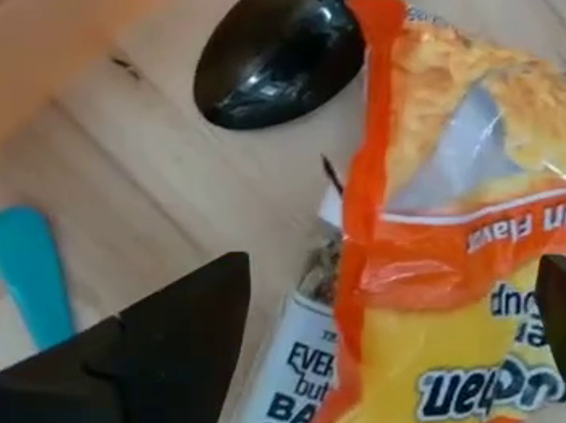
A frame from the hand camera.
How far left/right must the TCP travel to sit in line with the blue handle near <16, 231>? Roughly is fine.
About 12 cm left.
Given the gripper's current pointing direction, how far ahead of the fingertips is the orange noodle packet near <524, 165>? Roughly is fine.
3 cm in the pointing direction.
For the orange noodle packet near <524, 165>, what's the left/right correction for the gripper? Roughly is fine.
Just about 4 cm right.
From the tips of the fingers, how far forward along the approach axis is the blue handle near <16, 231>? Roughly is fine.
About 6 cm along the axis.
